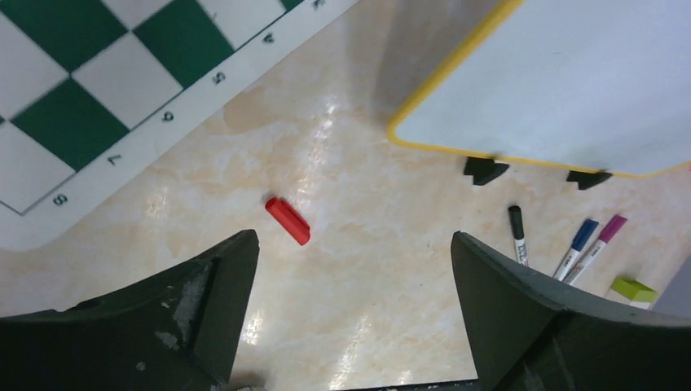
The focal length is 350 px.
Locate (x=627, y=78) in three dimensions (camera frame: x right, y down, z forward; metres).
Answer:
(0.161, -0.068, 0.203)

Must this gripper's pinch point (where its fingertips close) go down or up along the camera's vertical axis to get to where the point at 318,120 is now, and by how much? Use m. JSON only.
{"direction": "up", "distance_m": 0.070}

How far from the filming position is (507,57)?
0.175 m

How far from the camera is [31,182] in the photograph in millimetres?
187

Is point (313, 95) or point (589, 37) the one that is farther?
point (313, 95)

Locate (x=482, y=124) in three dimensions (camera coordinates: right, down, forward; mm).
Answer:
(89, -48, 237)

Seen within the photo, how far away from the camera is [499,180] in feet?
1.105

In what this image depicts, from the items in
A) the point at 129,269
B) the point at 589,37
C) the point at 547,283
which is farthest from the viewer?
the point at 129,269

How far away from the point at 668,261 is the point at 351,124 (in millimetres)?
648

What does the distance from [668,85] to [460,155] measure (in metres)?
0.139

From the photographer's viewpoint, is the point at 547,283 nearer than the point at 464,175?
Yes

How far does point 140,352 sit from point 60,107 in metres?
0.174

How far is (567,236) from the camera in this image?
0.425 metres

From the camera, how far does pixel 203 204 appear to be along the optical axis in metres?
0.230

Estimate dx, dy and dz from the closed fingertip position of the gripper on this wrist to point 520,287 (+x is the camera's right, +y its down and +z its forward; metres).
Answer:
(0.044, 0.005, -0.057)

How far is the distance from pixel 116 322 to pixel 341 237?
229mm

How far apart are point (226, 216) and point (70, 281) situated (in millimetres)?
99

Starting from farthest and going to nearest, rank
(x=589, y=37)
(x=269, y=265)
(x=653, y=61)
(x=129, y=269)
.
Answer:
(x=269, y=265)
(x=129, y=269)
(x=653, y=61)
(x=589, y=37)

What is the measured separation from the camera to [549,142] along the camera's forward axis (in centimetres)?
27.7

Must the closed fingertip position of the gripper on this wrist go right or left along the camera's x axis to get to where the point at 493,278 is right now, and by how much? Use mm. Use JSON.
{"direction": "right", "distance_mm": 41}

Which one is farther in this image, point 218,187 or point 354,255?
point 354,255

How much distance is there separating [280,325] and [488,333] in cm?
23.0

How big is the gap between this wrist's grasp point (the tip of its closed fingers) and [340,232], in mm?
136

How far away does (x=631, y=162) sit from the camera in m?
0.340

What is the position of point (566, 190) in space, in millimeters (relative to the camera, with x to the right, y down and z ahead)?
(238, -6, 387)

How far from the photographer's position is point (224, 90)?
0.681 ft

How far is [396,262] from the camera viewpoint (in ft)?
1.058
